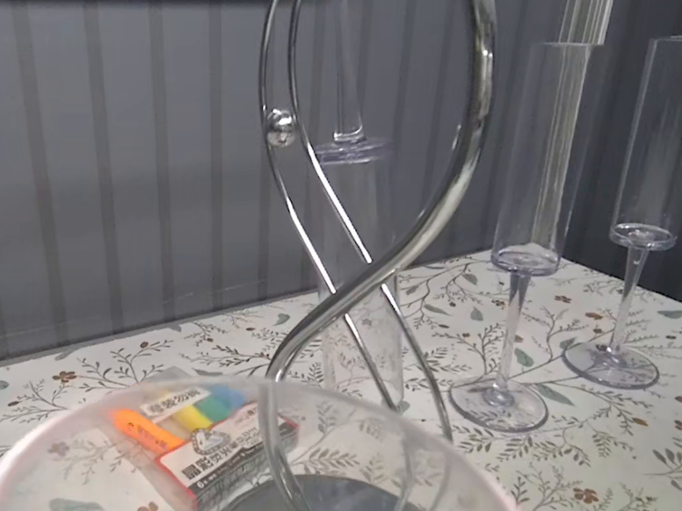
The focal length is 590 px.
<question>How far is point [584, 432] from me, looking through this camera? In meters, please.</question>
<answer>0.465 m or so.</answer>
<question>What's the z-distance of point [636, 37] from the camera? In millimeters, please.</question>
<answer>Point [636, 37] sits about 784 mm away.</answer>
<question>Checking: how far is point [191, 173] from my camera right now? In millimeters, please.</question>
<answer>Approximately 576 mm.</answer>
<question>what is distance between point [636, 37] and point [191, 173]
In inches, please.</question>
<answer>I'd say 21.4 in.</answer>
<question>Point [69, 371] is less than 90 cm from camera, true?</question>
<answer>Yes</answer>
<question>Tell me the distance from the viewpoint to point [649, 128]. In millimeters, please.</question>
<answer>Estimated at 490 mm.</answer>
